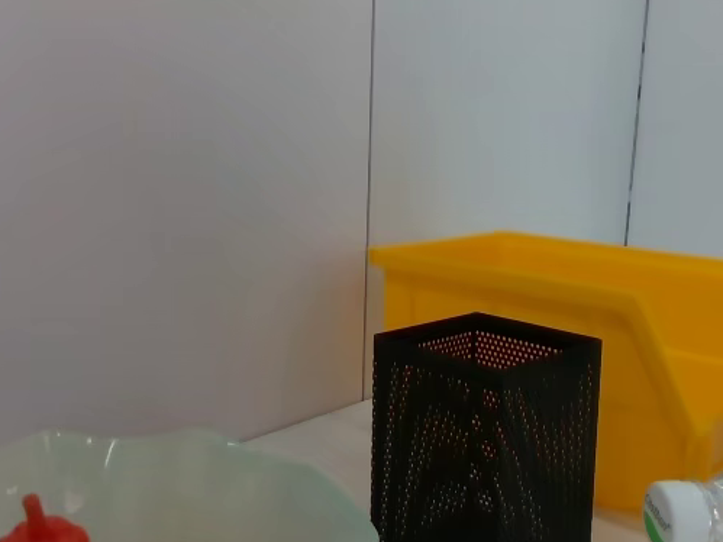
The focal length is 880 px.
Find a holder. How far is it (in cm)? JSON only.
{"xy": [487, 470], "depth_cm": 33.9}
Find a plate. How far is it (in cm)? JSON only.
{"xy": [229, 483], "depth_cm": 38.3}
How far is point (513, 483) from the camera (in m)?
0.344
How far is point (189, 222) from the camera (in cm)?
48.7
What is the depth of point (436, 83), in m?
0.635
